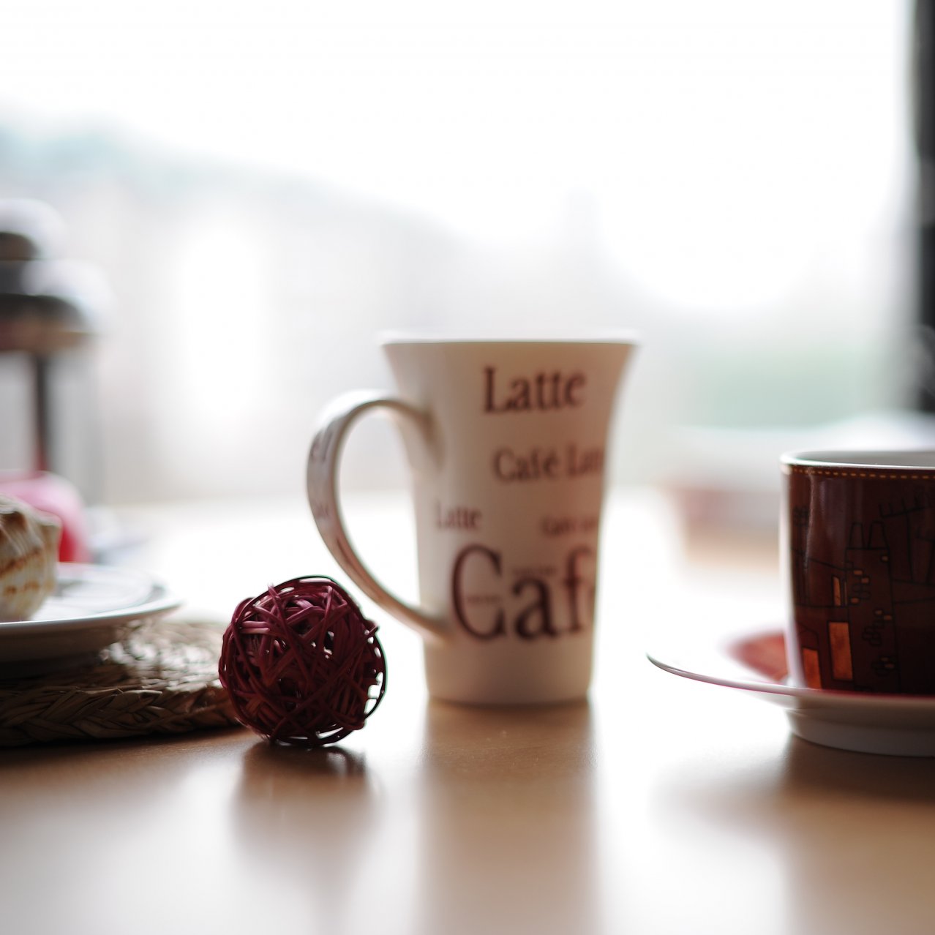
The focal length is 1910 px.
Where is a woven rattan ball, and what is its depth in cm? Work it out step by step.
Pixel: (302, 663)
Edges: (264, 591), (342, 739)
Apparent span = sqrt((342 - 264)^2 + (739 - 591)^2) = 167 px
Actual span: about 4.5 cm
Distance from the camera = focal length * actual span / apparent span = 1910 * 4.5 / 167 = 51.5 cm
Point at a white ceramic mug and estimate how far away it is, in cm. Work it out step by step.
Pixel: (491, 505)
Edges: (482, 343), (505, 702)
Apparent span = sqrt((505 - 482)^2 + (702 - 343)^2) = 360 px
Actual span: about 10.8 cm
Distance from the camera = focal length * actual span / apparent span = 1910 * 10.8 / 360 = 57.3 cm
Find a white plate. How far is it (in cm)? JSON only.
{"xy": [919, 710], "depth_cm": 48.5}
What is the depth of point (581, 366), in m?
0.575
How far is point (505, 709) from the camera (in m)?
0.573
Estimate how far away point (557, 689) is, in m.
0.580
